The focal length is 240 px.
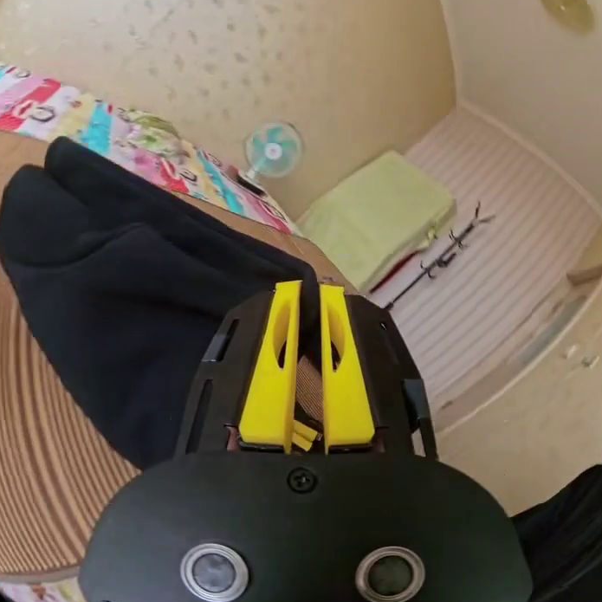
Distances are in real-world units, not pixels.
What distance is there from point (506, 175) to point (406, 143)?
139.0 cm

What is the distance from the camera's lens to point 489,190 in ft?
7.330

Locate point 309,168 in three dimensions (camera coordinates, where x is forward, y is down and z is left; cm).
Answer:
(229.4, -136.7, -7.8)

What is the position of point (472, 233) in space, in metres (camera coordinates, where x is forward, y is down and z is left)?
(2.373, -0.783, -2.027)

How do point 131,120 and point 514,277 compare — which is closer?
point 131,120

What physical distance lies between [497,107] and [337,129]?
2.292 m

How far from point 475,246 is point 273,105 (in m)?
2.600

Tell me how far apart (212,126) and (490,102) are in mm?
3363

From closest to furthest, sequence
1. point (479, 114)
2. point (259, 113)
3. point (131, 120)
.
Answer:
point (131, 120)
point (259, 113)
point (479, 114)

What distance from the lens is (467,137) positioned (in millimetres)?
2322

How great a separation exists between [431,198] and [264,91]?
6.624 feet

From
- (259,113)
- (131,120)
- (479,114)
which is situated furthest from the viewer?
(479,114)

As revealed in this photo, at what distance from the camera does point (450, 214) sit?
2.365 metres

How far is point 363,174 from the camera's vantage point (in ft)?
8.561

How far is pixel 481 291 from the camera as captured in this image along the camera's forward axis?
2.342m

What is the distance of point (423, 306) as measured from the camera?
2.694 meters

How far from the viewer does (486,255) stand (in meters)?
2.300

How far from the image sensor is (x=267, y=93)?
146.0cm

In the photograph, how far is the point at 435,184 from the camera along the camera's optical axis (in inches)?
91.37

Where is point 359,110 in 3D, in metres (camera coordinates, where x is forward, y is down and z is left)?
(1.960, -1.926, -0.578)

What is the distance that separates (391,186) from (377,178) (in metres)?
0.212

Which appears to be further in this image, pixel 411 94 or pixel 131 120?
pixel 411 94

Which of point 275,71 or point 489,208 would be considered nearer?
point 275,71
